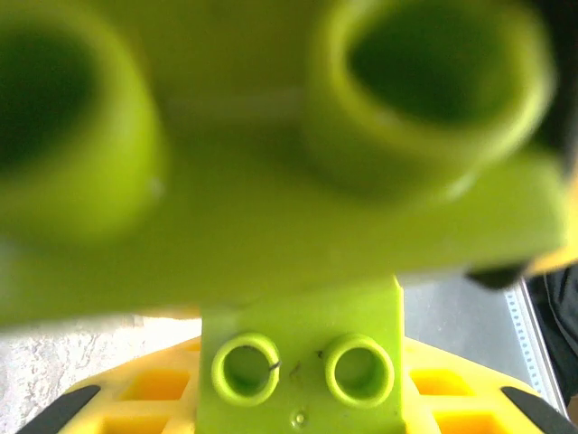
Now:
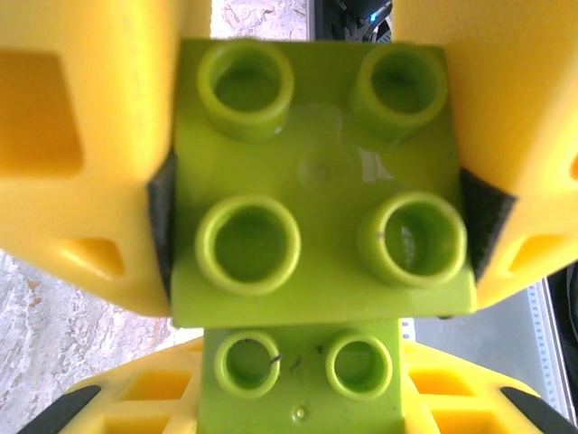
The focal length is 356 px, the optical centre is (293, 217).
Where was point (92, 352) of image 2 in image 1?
hidden
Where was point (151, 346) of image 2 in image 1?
hidden
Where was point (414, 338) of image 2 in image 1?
hidden
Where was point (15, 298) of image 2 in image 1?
out of view
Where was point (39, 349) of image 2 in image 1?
out of view
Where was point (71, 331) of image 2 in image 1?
[31, 395]
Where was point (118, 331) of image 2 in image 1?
hidden
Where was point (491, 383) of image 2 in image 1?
on the gripper
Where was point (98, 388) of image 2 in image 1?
on the gripper
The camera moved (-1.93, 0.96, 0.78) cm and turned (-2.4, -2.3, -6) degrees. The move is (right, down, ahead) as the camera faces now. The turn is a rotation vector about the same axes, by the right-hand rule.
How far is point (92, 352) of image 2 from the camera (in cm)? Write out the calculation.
Same point in image 1: hidden, so can't triangulate
Depth by eye: about 16.4 cm
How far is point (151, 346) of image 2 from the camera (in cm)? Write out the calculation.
Same point in image 1: hidden, so can't triangulate
Depth by eye: about 18.1 cm
